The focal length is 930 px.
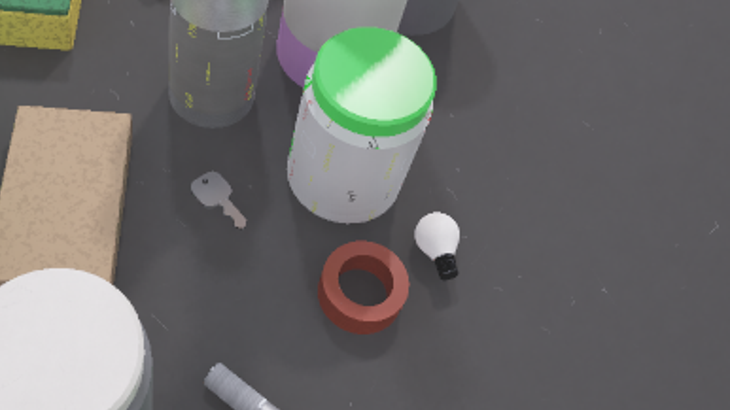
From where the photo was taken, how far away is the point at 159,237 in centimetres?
54.3

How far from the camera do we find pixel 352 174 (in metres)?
0.517

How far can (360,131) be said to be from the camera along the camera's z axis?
48.7cm

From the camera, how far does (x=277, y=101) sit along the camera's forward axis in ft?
1.994

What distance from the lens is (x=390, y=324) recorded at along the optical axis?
54.4cm

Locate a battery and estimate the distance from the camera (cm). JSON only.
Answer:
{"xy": [248, 403], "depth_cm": 49.1}

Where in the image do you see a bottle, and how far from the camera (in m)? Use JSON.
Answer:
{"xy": [218, 14], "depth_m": 0.495}

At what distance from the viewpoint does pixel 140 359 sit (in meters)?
0.353

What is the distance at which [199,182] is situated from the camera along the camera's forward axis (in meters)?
0.563
